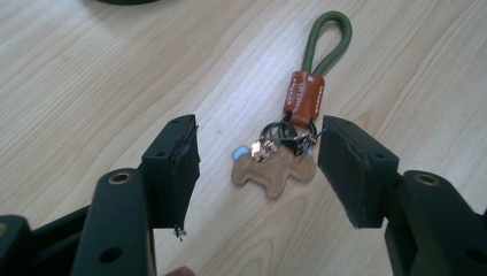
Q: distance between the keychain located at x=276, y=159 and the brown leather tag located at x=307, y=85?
I get 5.8 centimeters.
